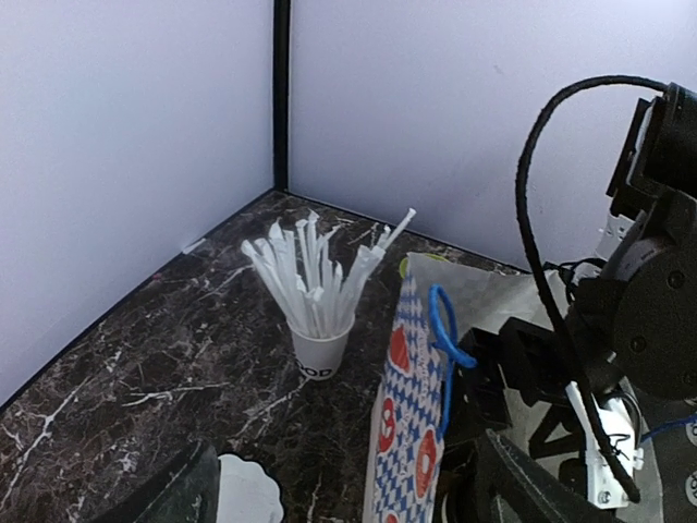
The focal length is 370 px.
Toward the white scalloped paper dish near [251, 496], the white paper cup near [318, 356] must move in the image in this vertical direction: down.
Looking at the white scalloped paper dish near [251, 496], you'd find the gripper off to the right in this shot.
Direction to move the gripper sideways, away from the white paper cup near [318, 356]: right.
